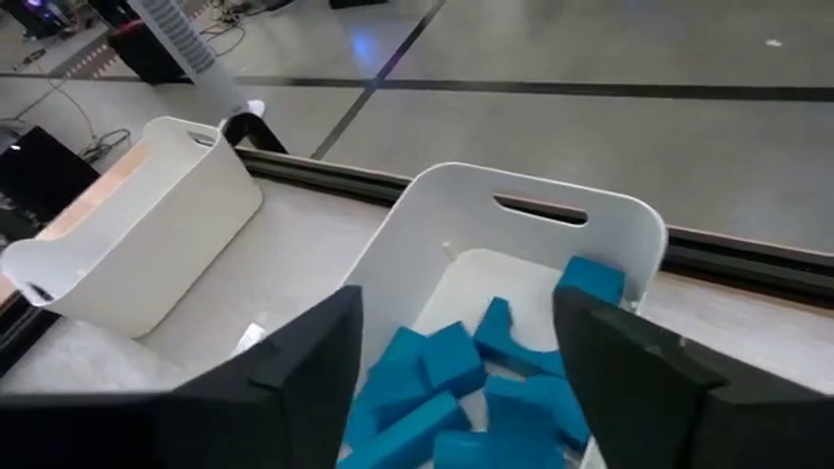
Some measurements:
1. tool tip to the far-middle white tray seen at (x=521, y=196), distance please
[inches] Leave out the unit.
6.3
